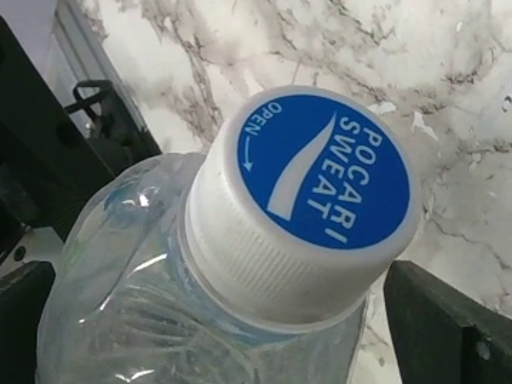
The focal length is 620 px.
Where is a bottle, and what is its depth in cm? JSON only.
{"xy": [234, 243], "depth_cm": 10.6}
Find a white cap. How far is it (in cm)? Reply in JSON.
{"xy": [301, 200], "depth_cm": 10.5}
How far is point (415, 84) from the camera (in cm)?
27.8
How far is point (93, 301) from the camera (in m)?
0.122
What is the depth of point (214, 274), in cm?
11.2
